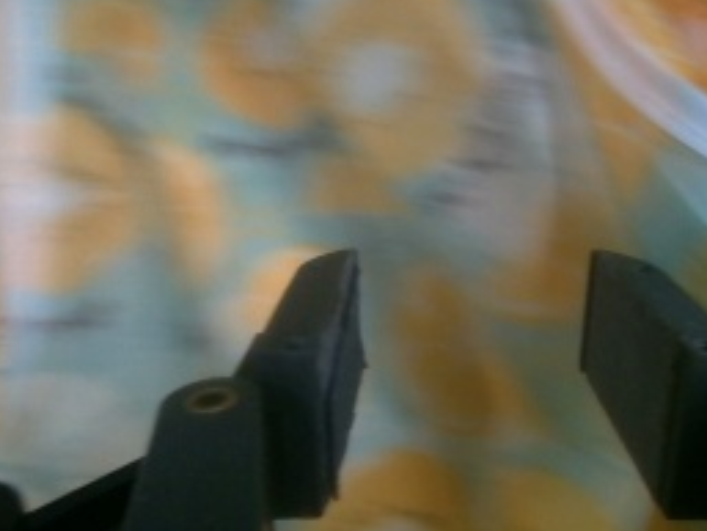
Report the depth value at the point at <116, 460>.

The camera is 14.9 cm from the point at <116, 460>.

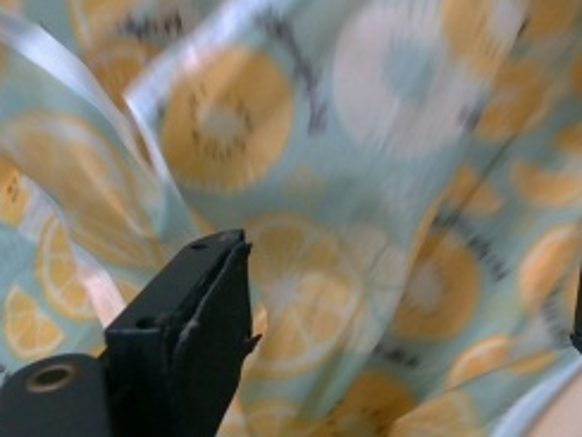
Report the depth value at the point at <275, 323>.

The camera is 19.5 cm from the point at <275, 323>.

